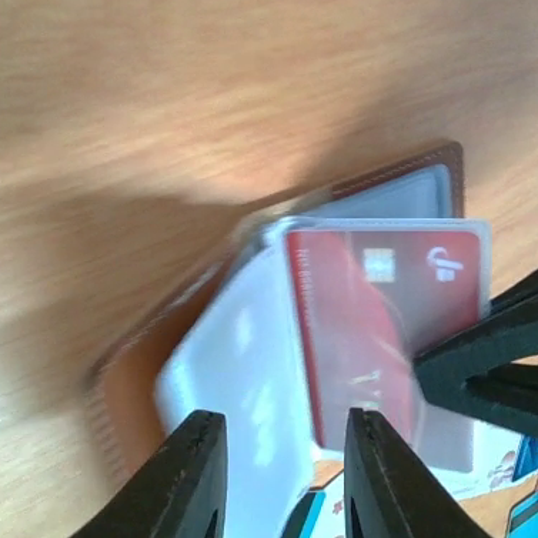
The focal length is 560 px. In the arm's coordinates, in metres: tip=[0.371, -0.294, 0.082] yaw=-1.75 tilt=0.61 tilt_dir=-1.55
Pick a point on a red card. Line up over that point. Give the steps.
Red card: at (351, 318)
Going straight down, the gripper lands at: (144, 299)
Gap right in the picture: about 0.056 m
Gap up in the picture: about -0.013 m
Picture right, in the arm's axes = (cos(yaw), sin(yaw)) = (cos(-1.75), sin(-1.75)) = (-0.178, -0.984)
Picture up, in the arm's axes = (-sin(yaw), cos(yaw)) = (0.984, -0.178)
Move = gap right * picture right + gap up * picture up = 0.056 * (-0.178, -0.984) + (-0.013) * (0.984, -0.178) = (-0.023, -0.053) m
Target = tip + move = (0.371, -0.294) + (-0.023, -0.053) = (0.348, -0.347) m
Length of the move = sqrt((-0.023)^2 + (-0.053)^2) = 0.058 m
Lined up already (within 0.02 m)? 0.058 >= 0.02, so no
